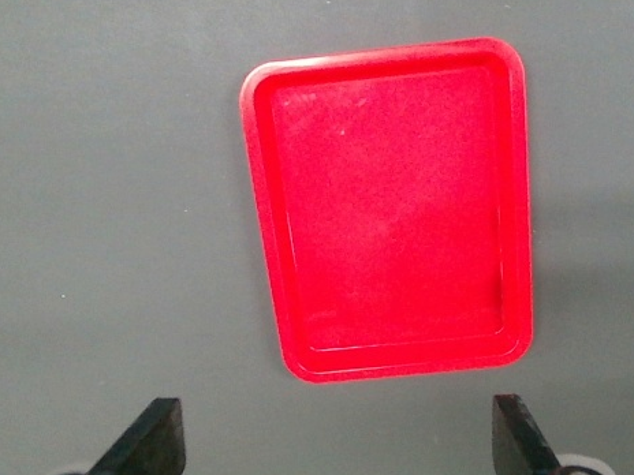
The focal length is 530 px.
### Based on the wrist camera, what up or down move of the end effector aligns it with the red tray seen at column 388, row 153?
10.7 centimeters up

### Relative to the hand, does the red tray seen at column 388, row 153 fall on the left or right?
right

### How far does the TCP still need to travel forward to reach the level of the red tray seen at column 388, row 153?
37.8 centimeters

